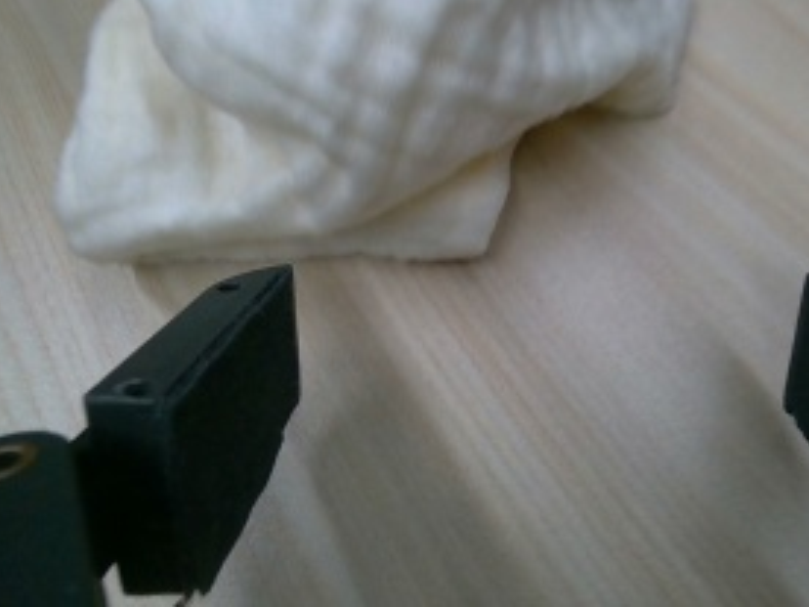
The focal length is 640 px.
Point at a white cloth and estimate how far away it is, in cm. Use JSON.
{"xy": [341, 42], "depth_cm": 9.3}
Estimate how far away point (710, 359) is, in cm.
11.0
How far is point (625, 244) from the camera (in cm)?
12.1
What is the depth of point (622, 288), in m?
0.116
